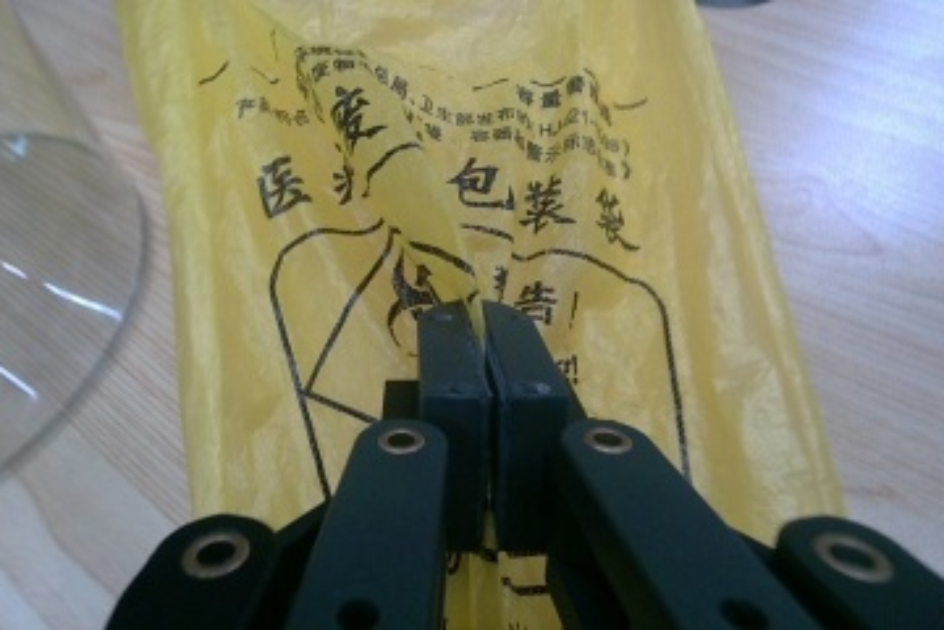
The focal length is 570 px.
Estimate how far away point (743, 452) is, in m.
0.104
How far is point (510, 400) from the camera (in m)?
0.078
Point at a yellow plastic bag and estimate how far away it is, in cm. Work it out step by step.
Location: (426, 177)
Endpoints: (177, 270), (772, 270)
Apparent size = 772 − 177 = 595 px
Physical size ≈ 15.5 cm
Distance from the camera = focal length × physical size / apparent size = 570 × 15.5 / 595 = 14.8 cm
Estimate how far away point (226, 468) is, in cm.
11.7
